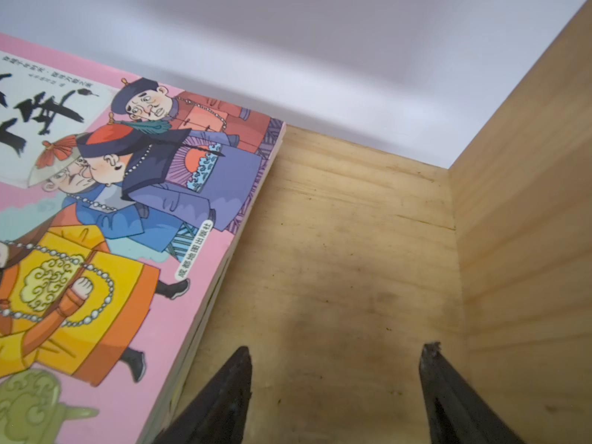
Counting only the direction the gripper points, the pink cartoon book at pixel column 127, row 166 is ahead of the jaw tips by 70 millimetres.
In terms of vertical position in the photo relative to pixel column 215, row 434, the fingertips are further up.
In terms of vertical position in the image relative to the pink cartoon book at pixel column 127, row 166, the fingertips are further down.
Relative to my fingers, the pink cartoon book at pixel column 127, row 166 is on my left.
